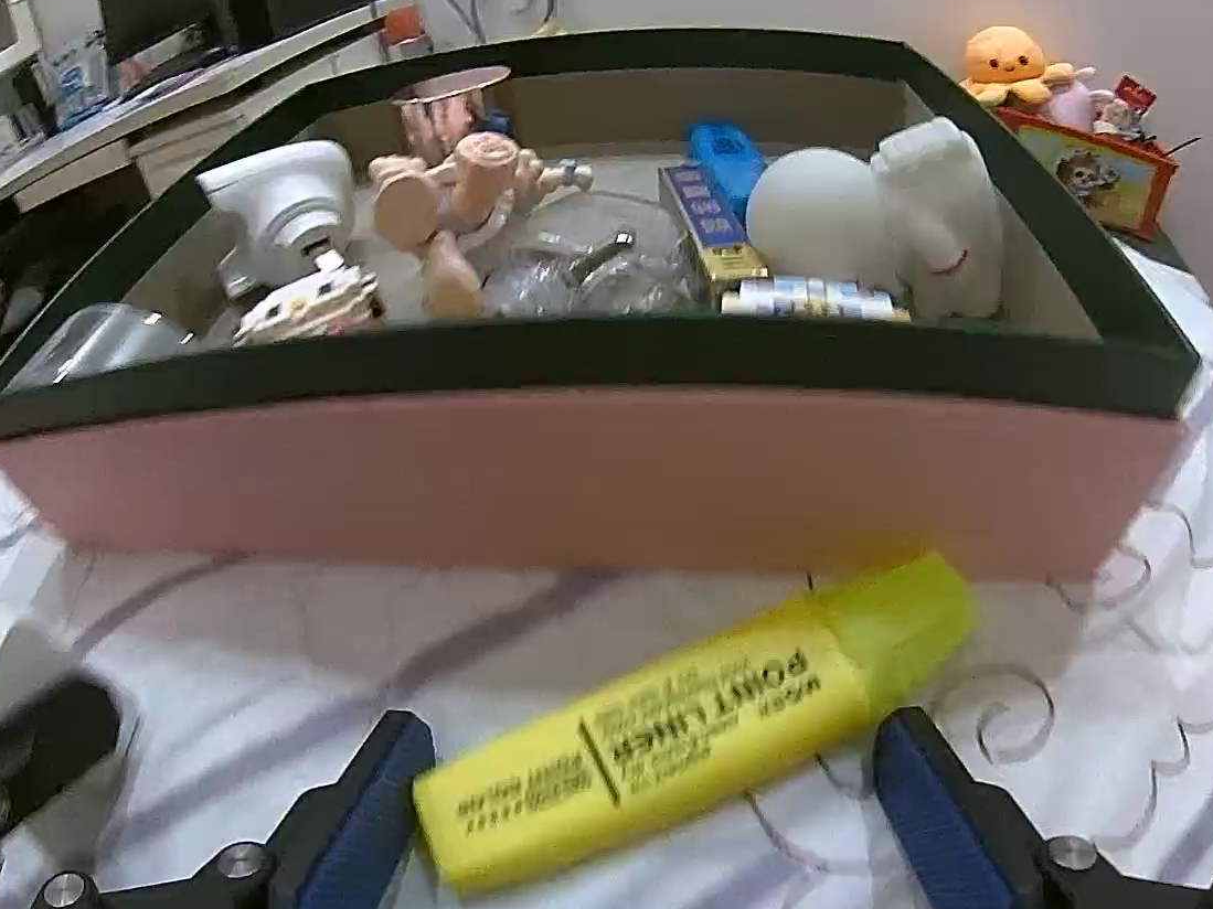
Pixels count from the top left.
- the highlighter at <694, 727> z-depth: 11 cm
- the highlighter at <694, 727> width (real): 3 cm
